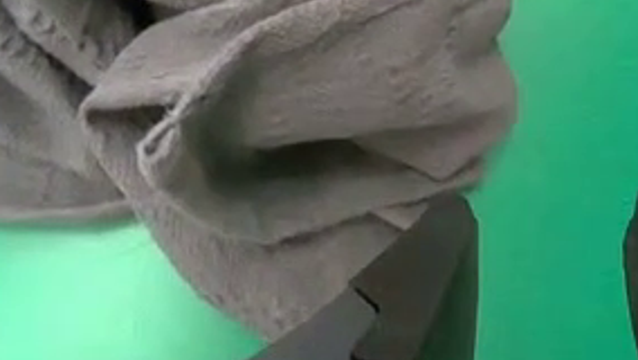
[request] In three-dimensional space, how far apart are point (214, 340) and point (616, 307)? Use a full sentence.
[reply] As the crow flies, point (214, 340) to point (616, 307) is 178 millimetres.
[request] What distance separates point (567, 232) from the camera? Use a full sentence.
[reply] The depth of point (567, 232) is 328 millimetres.
[request] Depth-wise, which is further back, point (616, 307) or point (239, 136)? Use a full sentence.
[reply] Of point (616, 307) and point (239, 136), the one with the larger depth is point (616, 307).
[request] Check if point (84, 298) is closer to camera than point (275, 250).
[reply] no
[request] Depth estimate for point (214, 340), please. Use a full sentence.
[reply] The range from the camera to point (214, 340) is 320 millimetres.
[request] depth from camera for point (502, 338)
Use a full sentence.
[reply] The distance from the camera to point (502, 338) is 324 millimetres.
[request] Tell me the distance between point (502, 338) and point (567, 232). Use a full sentence.
[reply] Point (502, 338) and point (567, 232) are 57 millimetres apart.
[request] Calculate the distance from point (239, 136) to point (275, 250). Use a full sentence.
[reply] The actual distance between point (239, 136) and point (275, 250) is close to 63 millimetres.
